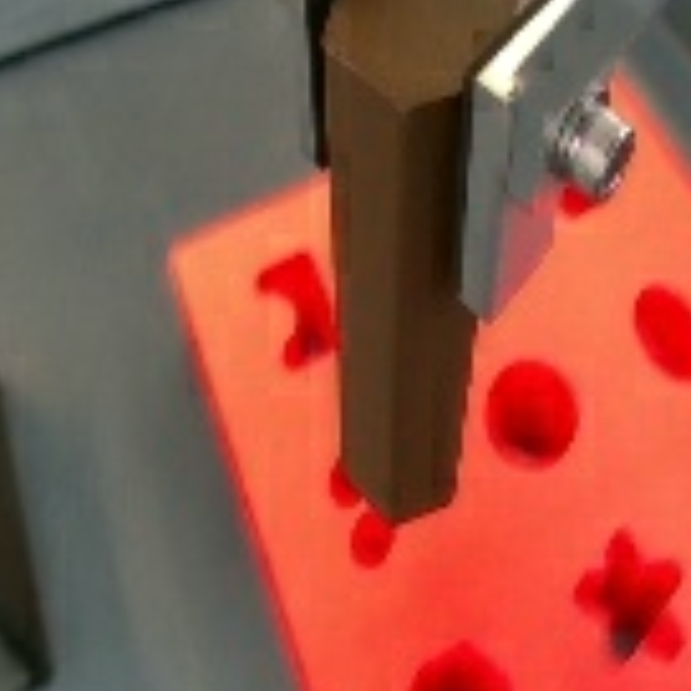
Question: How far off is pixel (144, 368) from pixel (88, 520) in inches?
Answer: 2.4 in

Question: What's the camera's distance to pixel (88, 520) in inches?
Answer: 13.8 in

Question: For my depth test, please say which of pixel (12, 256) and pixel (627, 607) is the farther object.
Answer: Pixel (12, 256)

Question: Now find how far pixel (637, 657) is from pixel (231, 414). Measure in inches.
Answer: 6.4 in

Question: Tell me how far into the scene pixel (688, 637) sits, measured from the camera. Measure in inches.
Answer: 10.6 in

